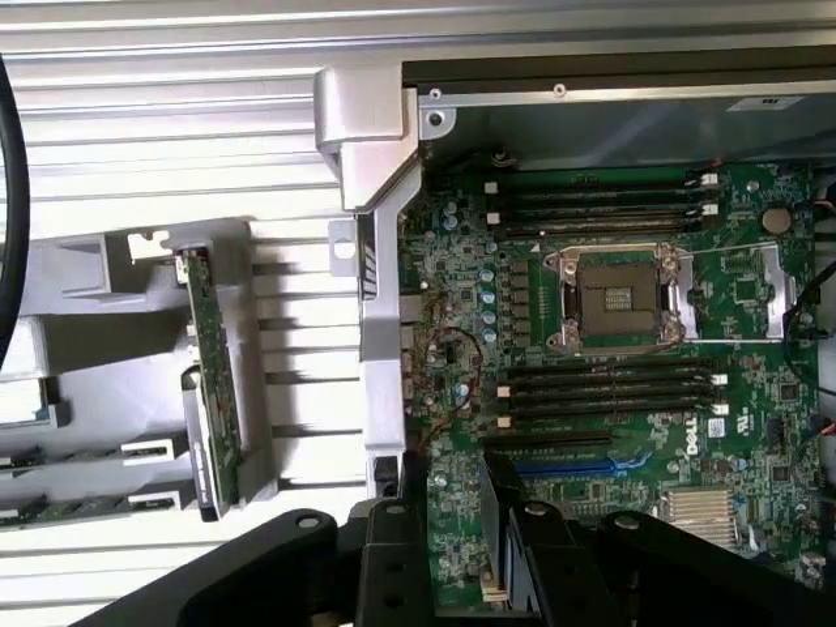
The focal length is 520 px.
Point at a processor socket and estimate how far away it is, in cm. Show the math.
Location: (622, 303)
Edge pixels: (560, 301), (678, 297)
Size in the image = sqrt((678 - 560)^2 + (301 - 297)^2) = 118 px
Physical size ≈ 8.0 cm
Depth = focal length * physical size / size in the image = 520 * 8.0 / 118 = 35.3 cm
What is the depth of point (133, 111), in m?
0.371
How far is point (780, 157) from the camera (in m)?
0.342
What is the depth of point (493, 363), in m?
0.359
